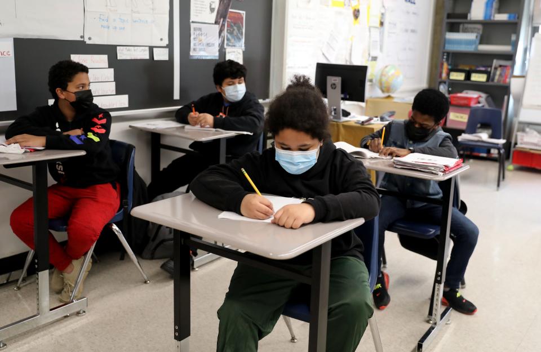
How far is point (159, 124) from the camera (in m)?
3.225
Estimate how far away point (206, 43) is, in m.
3.566
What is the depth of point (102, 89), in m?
3.018
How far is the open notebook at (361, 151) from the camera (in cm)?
244.9
